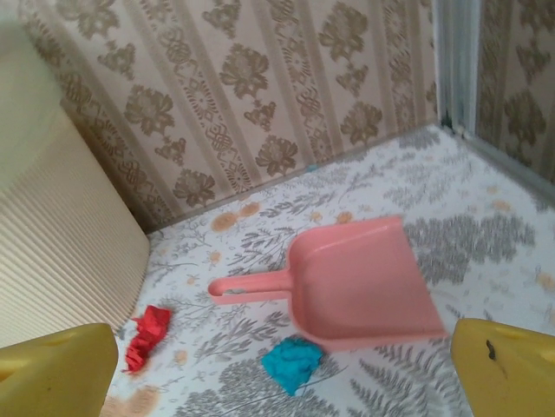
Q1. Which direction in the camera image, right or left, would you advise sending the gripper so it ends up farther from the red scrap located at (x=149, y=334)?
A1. Right.

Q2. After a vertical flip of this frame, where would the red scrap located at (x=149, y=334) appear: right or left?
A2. Left.

